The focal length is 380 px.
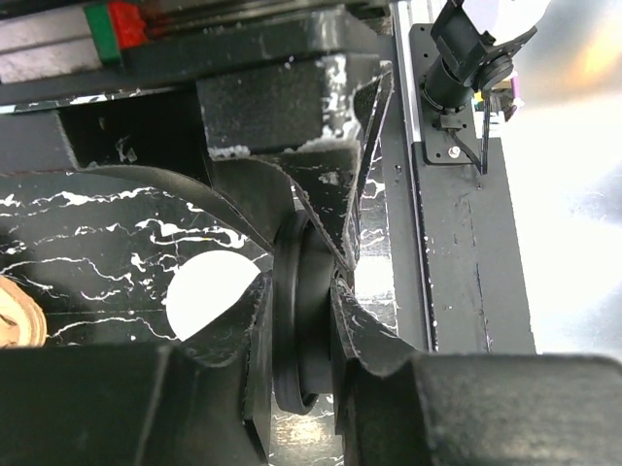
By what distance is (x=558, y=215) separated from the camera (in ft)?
1.57

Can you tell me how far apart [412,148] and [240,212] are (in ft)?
1.34

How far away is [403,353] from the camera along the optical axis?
0.07 m

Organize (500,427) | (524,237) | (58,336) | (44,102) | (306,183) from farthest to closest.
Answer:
(524,237) > (58,336) > (306,183) > (44,102) > (500,427)

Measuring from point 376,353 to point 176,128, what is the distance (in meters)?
0.07

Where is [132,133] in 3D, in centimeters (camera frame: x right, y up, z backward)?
(-3.6, 2.1, -7.6)

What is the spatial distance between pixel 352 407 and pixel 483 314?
0.42 m

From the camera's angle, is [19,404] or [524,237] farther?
[524,237]

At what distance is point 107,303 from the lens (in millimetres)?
404

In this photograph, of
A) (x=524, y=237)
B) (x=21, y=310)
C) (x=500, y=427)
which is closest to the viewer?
(x=500, y=427)

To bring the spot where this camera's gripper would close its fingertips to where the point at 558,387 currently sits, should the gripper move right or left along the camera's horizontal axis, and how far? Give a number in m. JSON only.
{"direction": "right", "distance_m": 0.023}

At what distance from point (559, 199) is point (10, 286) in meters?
0.62

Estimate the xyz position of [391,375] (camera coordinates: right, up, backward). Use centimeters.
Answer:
(0.9, -1.6, -4.3)

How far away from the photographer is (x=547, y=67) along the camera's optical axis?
1.712 ft

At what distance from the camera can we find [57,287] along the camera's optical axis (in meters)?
0.40

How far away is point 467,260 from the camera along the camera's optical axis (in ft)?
1.49

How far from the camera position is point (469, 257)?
0.45 m

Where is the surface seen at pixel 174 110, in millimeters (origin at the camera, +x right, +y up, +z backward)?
(-31, 29, -85)

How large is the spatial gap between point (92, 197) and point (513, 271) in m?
0.50

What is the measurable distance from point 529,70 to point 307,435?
1.799 feet

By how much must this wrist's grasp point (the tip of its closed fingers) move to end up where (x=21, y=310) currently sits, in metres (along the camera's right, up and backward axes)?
(-0.258, -0.047, -0.186)

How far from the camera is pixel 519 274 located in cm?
45.5

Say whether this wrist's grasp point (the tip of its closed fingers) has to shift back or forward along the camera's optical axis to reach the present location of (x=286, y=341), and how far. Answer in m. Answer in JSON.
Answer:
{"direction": "back", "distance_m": 0.020}

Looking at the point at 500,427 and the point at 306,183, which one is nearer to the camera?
the point at 500,427

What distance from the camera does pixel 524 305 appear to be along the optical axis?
17.62 inches

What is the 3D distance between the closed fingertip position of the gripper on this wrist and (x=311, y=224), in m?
0.02

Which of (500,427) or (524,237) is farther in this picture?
(524,237)
